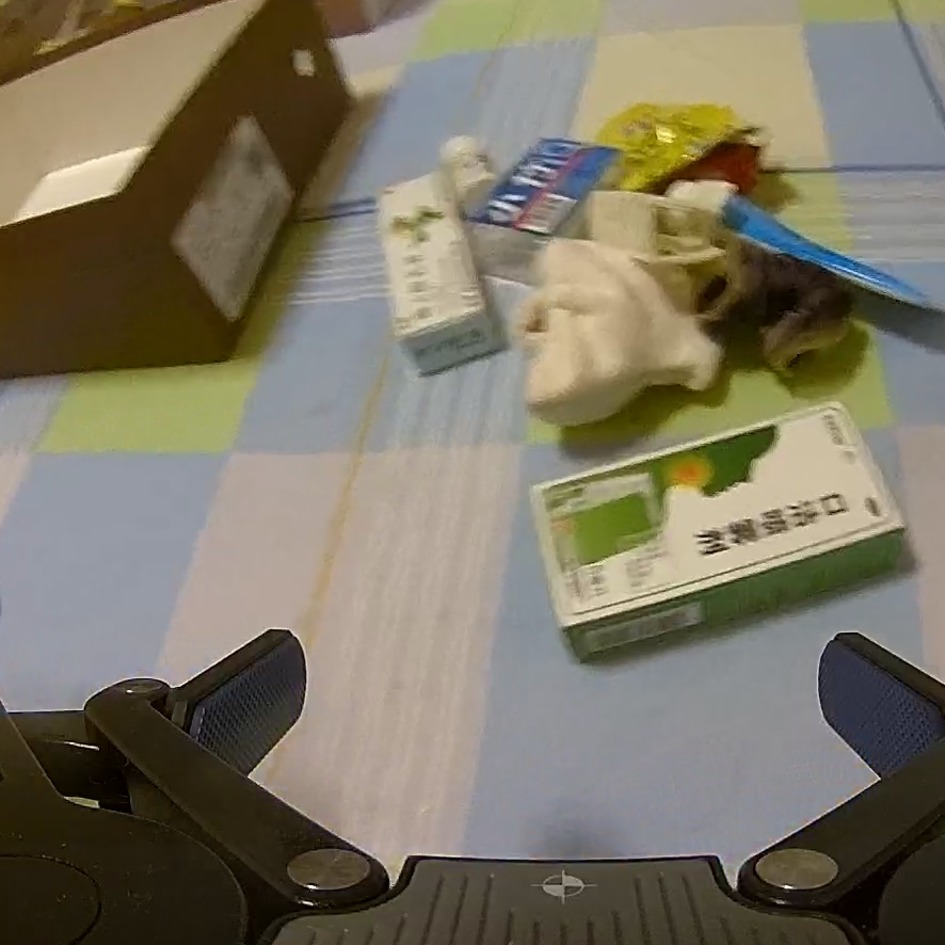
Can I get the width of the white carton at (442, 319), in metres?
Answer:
0.039 metres.
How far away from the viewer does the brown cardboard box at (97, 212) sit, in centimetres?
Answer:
28.9 centimetres.
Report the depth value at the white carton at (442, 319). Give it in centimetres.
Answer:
32.5 centimetres.
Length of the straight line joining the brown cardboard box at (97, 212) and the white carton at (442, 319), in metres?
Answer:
0.161 metres.
